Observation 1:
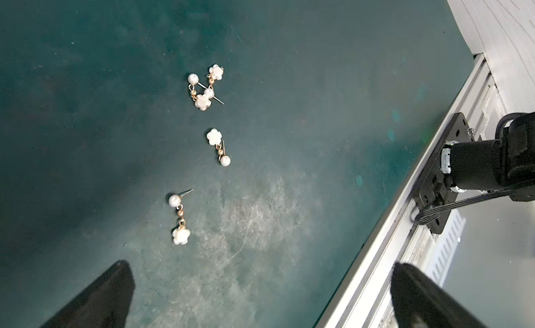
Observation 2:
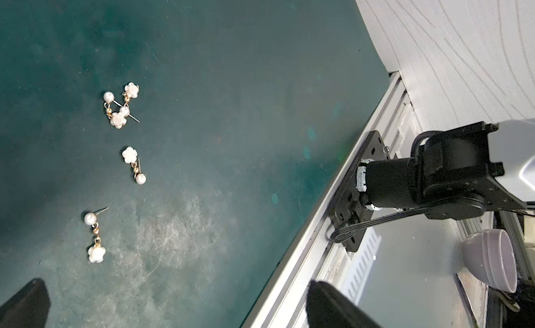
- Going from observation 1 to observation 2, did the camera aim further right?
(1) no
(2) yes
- (2) yes
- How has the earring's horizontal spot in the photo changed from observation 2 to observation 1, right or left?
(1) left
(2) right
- (2) right
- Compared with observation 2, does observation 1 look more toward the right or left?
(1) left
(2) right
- (1) left
